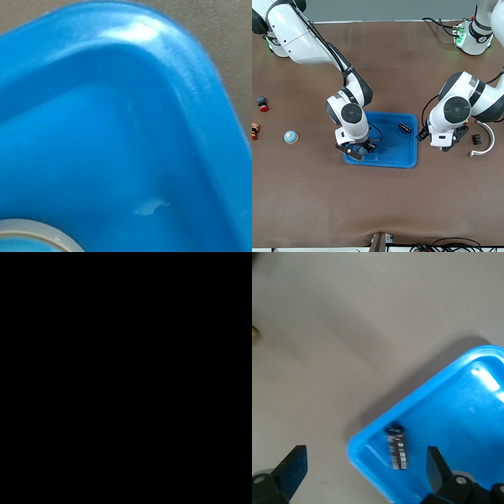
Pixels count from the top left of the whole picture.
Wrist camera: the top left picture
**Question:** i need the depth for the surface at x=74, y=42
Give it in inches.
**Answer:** Around 5.1 in.

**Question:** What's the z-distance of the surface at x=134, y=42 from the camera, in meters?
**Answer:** Around 0.132 m.

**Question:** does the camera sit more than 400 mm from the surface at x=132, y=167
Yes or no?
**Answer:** No.

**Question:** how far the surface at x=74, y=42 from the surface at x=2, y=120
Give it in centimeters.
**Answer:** Around 4.6 cm.

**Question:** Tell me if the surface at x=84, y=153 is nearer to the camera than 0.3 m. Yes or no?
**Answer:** Yes.

